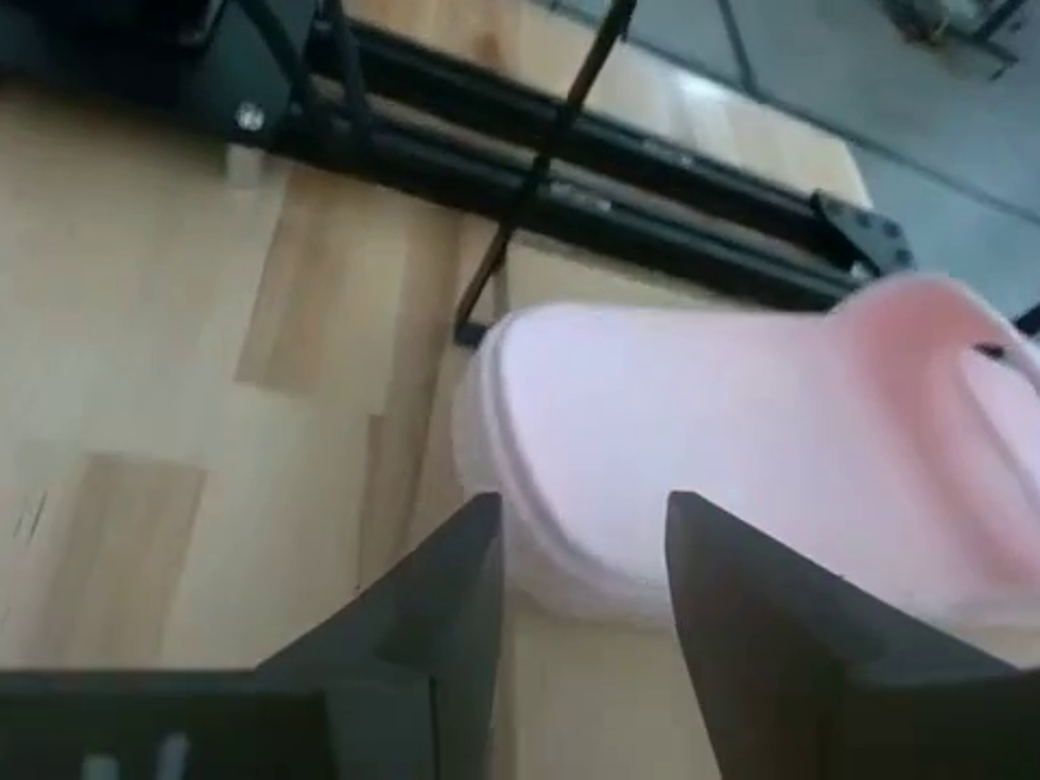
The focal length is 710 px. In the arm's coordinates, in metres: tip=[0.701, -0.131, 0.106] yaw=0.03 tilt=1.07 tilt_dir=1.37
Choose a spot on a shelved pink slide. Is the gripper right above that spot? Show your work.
Shelved pink slide: at (817, 434)
Spot straight below the gripper: (425, 687)
Gap right in the picture ~ 0.090 m
Gap up in the picture ~ 0.060 m
Picture right, in the arm's axes = (cos(yaw), sin(yaw)) = (cos(0.03), sin(0.03)) = (1.000, 0.030)
Picture up, in the arm's axes = (-sin(yaw), cos(yaw)) = (-0.030, 1.000)
Move = gap right * picture right + gap up * picture up = 0.090 * (1.000, 0.030) + 0.060 * (-0.030, 1.000) = (0.088, 0.063) m
New position = tip + move = (0.701, -0.131) + (0.088, 0.063) = (0.789, -0.068) m
Length of the move = sqrt(0.088**2 + 0.063**2) = 0.108 m
Lined up (within 0.02 m)? 0.108 >= 0.02, so no
